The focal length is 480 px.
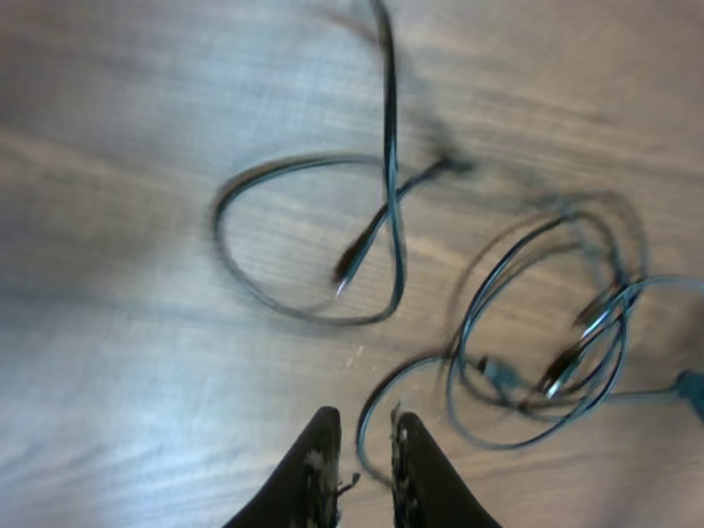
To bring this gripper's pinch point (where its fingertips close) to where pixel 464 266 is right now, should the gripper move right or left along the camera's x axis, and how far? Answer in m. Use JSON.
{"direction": "right", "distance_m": 0.075}

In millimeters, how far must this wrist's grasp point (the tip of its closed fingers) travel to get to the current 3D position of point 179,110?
202

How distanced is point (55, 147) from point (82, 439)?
0.161 meters

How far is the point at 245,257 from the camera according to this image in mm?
274

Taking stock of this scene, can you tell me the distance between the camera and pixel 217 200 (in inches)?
10.21

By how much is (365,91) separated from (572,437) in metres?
0.369

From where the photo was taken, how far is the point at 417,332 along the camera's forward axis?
33.4 cm

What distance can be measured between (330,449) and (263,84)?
8.47 inches

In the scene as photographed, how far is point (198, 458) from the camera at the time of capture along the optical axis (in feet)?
0.997

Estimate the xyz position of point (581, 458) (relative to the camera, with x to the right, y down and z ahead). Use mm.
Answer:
(225, 190, 452)

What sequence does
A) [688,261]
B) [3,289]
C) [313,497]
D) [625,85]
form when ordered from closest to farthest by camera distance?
[313,497], [3,289], [625,85], [688,261]

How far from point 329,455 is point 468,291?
277mm

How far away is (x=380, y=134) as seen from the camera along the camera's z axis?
0.279 m

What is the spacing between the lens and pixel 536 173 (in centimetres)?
32.7

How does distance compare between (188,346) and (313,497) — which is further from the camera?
(188,346)

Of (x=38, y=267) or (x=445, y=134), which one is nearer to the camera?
(x=38, y=267)

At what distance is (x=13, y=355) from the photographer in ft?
0.813

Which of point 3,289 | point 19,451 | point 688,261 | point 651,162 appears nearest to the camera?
point 3,289

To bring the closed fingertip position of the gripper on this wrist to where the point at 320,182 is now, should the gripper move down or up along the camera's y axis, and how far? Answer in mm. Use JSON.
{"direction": "up", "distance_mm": 81}

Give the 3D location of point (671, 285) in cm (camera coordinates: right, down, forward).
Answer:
(29.1, 1.9, 41.9)

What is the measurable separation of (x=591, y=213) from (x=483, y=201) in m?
0.103

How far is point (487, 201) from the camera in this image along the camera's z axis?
0.320m

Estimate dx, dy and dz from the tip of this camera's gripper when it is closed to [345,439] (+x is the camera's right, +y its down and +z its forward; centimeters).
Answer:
(-0.8, 9.2, 24.6)

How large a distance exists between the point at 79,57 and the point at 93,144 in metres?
0.038

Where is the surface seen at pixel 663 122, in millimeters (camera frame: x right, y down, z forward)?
(242, -110, 355)

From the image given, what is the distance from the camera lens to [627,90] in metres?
0.333
